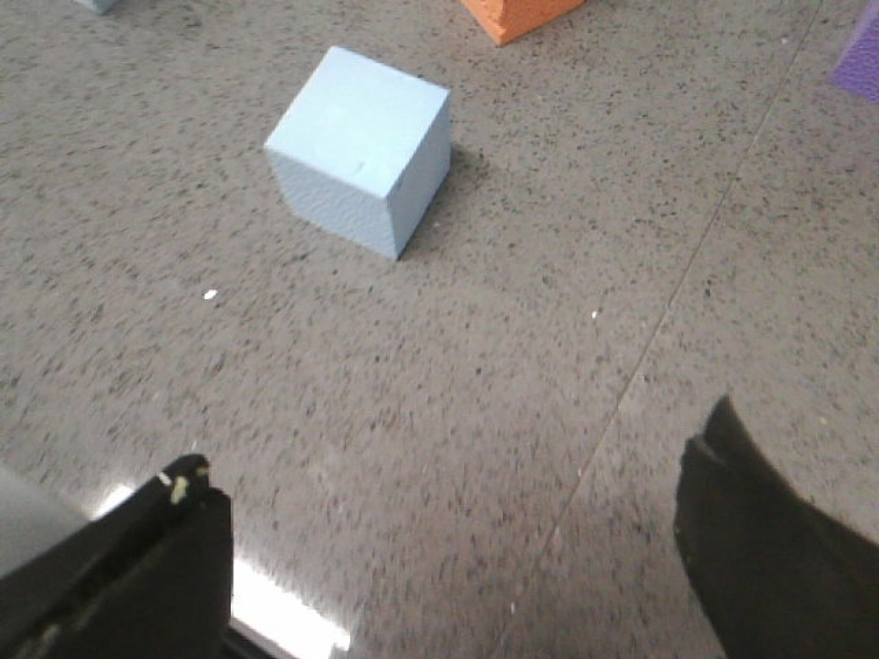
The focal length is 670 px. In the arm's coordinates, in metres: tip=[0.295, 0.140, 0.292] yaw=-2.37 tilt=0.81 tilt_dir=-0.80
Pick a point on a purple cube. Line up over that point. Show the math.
Purple cube: at (856, 74)
Where the gripper would land: (455, 585)
Offset right in the picture ≈ 0.219 m
Offset up in the picture ≈ 0.246 m
Picture right, in the arm's axes = (cos(yaw), sin(yaw)) = (cos(-2.37), sin(-2.37)) = (-0.717, -0.697)
Picture up, in the arm's axes = (-sin(yaw), cos(yaw)) = (0.697, -0.717)
Move = offset right * picture right + offset up * picture up = 0.219 * (-0.717, -0.697) + 0.246 * (0.697, -0.717) = (0.014, -0.329) m
New position = tip + move = (0.295, 0.140) + (0.014, -0.329) = (0.309, -0.189) m
Distance to move = sqrt(0.014^2 + (-0.329)^2) = 0.329 m
Lined up before moving (within 0.02 m)? 0.329 >= 0.02, so no
